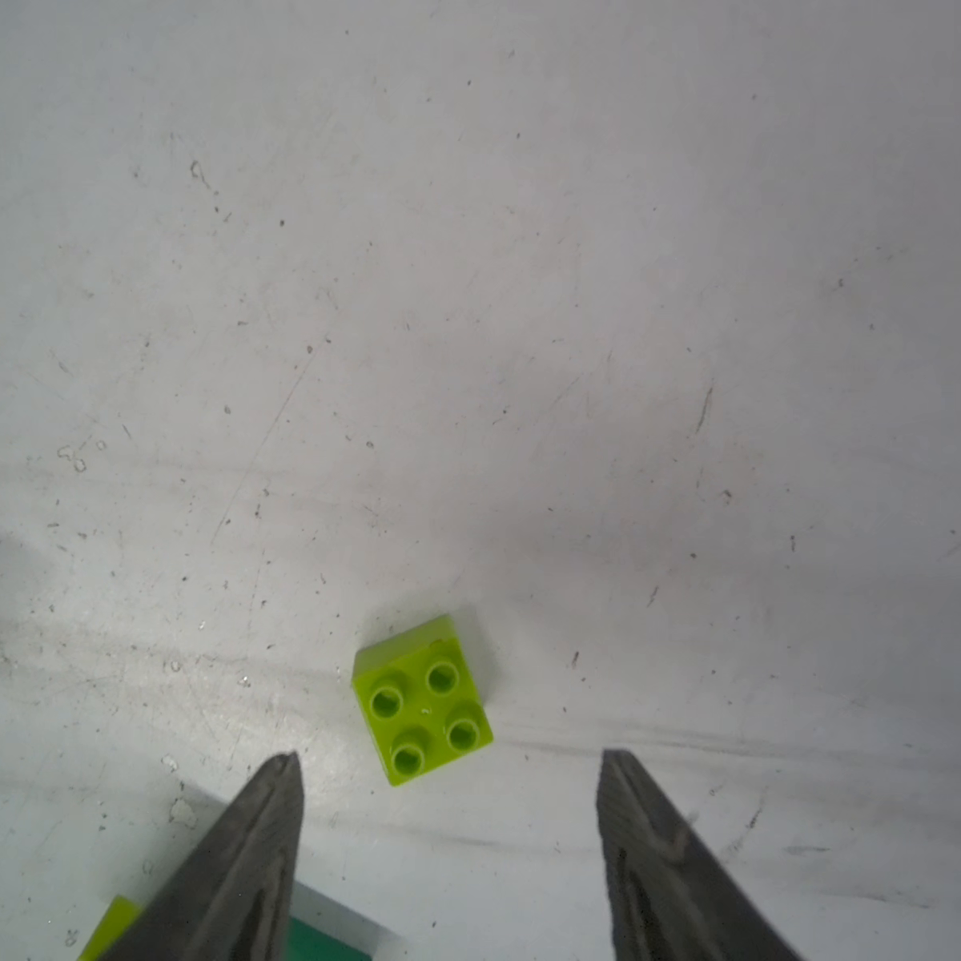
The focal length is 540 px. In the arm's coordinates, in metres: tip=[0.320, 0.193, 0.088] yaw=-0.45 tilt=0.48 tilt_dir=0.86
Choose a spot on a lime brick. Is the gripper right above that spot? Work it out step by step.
Lime brick: at (421, 705)
Going straight down, the gripper lands at: (427, 678)
Error right in the image ≈ -0.002 m
Error up in the image ≈ -0.008 m
Image right, in the arm's axes = (cos(yaw), sin(yaw)) = (cos(-0.45), sin(-0.45)) = (0.900, -0.435)
Image up, in the arm's axes = (-sin(yaw), cos(yaw)) = (0.435, 0.900)
Move = error right * image right + error up * image up = -0.002 * (0.900, -0.435) + (-0.008) * (0.435, 0.900) = (-0.005, -0.006) m
New position = tip + move = (0.320, 0.193) + (-0.005, -0.006) = (0.315, 0.187) m
Distance to move = sqrt((-0.005)^2 + (-0.006)^2) = 0.008 m
Lined up (within 0.02 m)? 0.008 < 0.02, so yes
